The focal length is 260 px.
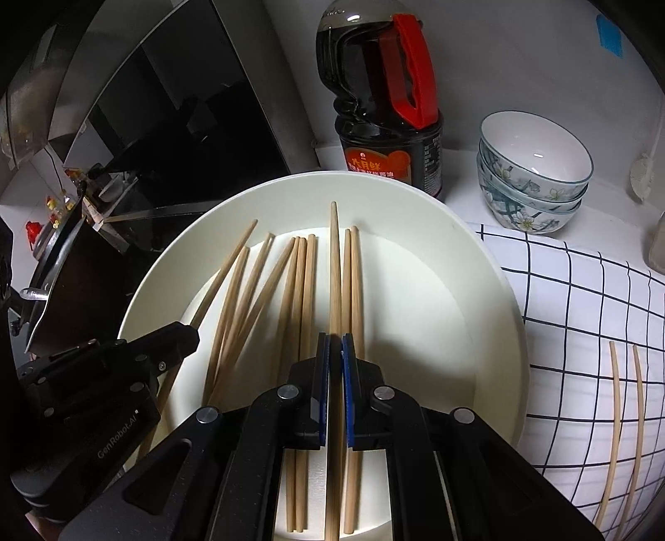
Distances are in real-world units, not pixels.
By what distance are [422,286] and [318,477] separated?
0.498 ft

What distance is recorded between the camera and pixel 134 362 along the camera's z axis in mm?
97

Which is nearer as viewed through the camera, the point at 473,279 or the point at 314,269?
the point at 473,279

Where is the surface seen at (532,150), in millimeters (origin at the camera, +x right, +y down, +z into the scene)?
(192, -130, 167)

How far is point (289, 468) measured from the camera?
13.1cm

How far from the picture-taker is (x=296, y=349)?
176mm

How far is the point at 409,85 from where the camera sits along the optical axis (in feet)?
0.495

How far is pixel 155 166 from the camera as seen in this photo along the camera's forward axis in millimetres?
331

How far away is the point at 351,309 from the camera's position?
18.0cm

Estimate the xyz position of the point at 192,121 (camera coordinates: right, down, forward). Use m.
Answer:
(-0.175, -0.201, 0.233)

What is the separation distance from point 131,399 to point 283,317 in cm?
12.9

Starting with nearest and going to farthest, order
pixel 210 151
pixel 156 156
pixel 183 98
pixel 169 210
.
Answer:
pixel 183 98 < pixel 210 151 < pixel 156 156 < pixel 169 210

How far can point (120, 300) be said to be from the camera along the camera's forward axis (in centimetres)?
21.3

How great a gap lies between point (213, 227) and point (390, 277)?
0.544 feet

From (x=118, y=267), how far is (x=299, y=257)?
0.747 feet

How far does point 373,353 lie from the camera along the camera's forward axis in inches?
6.56

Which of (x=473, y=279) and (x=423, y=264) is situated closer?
(x=473, y=279)
